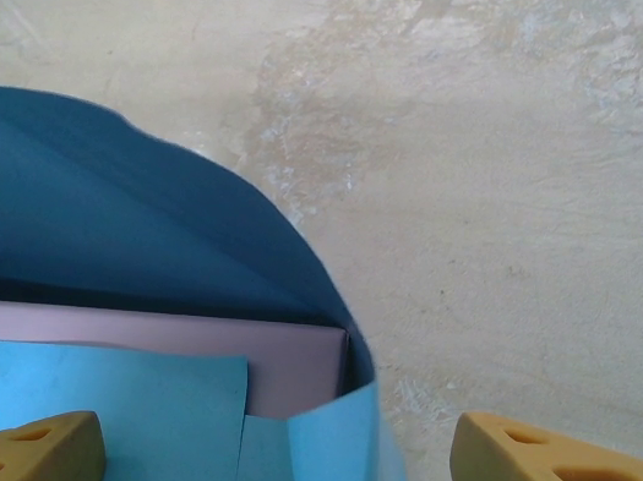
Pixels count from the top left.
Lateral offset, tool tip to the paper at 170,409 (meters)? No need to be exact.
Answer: left 0.02 m
